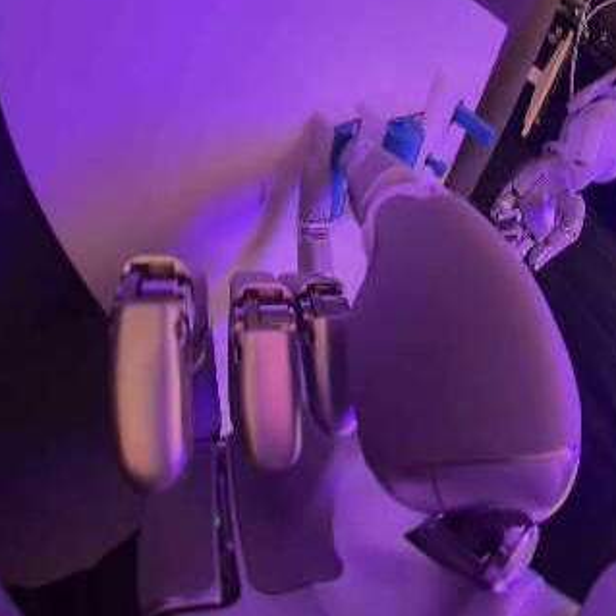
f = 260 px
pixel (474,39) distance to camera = 6 inches
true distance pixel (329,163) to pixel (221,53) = 3 inches
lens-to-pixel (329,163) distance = 5 inches
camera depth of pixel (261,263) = 6 inches
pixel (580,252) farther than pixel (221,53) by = 40 inches
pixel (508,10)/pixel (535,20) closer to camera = Pixel (508,10)
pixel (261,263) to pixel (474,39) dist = 10 inches
